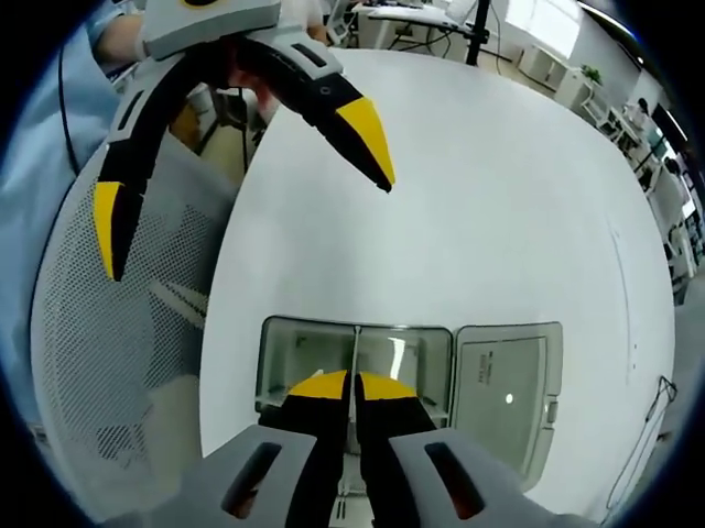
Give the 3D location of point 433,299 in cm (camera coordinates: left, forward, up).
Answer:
(-6.6, 18.3, -2.5)

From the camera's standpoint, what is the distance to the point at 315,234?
0.674 feet

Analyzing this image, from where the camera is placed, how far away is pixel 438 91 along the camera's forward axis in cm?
29.8

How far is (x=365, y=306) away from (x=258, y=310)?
0.090m

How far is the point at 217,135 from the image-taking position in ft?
4.397

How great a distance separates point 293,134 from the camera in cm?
25.6

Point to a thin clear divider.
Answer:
(355, 347)

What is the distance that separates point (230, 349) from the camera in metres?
0.172

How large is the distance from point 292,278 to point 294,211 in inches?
2.65

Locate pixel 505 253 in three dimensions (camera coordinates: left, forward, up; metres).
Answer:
(-0.150, 0.195, 0.016)

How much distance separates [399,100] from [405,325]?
0.320 meters

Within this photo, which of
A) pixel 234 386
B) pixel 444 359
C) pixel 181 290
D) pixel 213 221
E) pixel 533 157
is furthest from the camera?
pixel 533 157

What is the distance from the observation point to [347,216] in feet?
0.692

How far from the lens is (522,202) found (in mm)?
216

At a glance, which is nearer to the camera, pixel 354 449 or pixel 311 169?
pixel 354 449

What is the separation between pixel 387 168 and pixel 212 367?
0.206 metres

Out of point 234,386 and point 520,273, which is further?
point 520,273

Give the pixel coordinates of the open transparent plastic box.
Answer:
(281, 342)

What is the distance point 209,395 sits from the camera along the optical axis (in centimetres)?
15.7
